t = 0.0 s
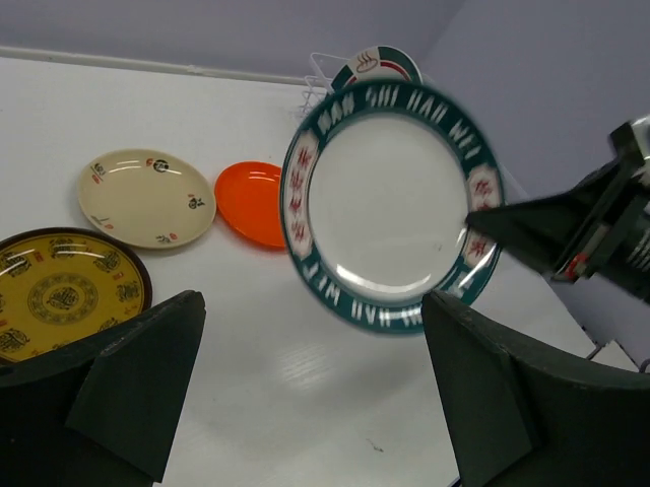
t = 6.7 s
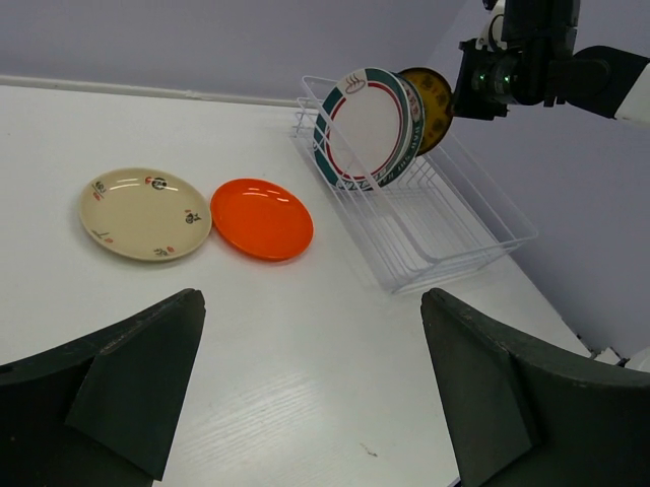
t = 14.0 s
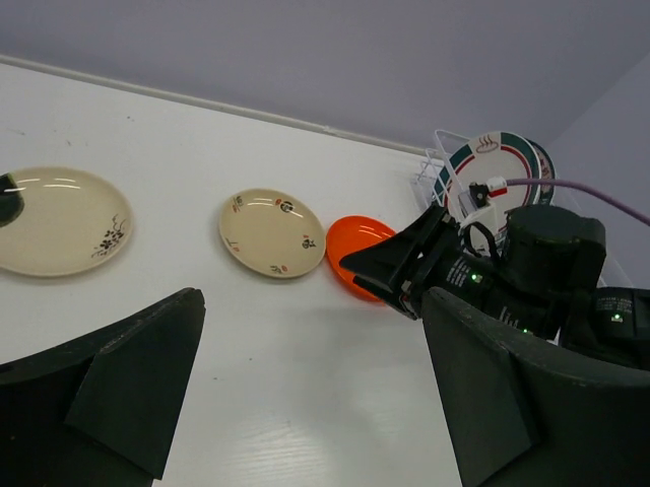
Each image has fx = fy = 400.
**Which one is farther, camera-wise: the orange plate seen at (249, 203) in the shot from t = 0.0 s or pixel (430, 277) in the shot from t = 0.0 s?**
the orange plate seen at (249, 203) in the shot from t = 0.0 s

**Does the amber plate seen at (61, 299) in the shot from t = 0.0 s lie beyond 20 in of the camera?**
no

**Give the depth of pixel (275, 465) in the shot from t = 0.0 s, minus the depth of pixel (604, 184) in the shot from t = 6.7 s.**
-13.7 in

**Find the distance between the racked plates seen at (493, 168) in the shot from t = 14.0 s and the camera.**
about 25.5 in

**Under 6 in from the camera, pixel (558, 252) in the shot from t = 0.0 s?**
no

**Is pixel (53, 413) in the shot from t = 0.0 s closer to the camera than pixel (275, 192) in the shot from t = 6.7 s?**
yes

